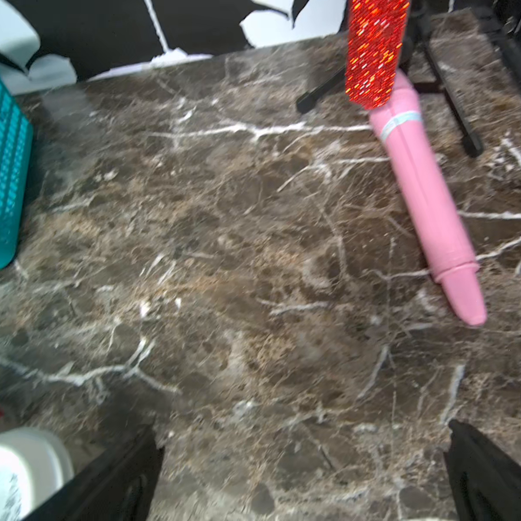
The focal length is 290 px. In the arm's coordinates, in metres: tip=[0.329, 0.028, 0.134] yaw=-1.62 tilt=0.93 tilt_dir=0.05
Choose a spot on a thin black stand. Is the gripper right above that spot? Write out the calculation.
Thin black stand: pixel (454, 107)
Going straight down, the gripper lands at: (323, 429)
Gap right in the image: about 0.130 m
Gap up in the image: about 0.248 m
Image right, in the arm's axes = (cos(yaw), sin(yaw)) = (cos(-1.62), sin(-1.62)) = (-0.049, -0.999)
Image up, in the arm's axes = (-sin(yaw), cos(yaw)) = (0.999, -0.049)
Move = gap right * image right + gap up * image up = 0.130 * (-0.049, -0.999) + 0.248 * (0.999, -0.049) = (0.241, -0.142) m
Goal = tip + move = (0.329, 0.028) + (0.241, -0.142) = (0.570, -0.114) m
Distance to move = sqrt(0.241^2 + (-0.142)^2) = 0.280 m
Lined up (within 0.02 m)? 0.280 >= 0.02, so no
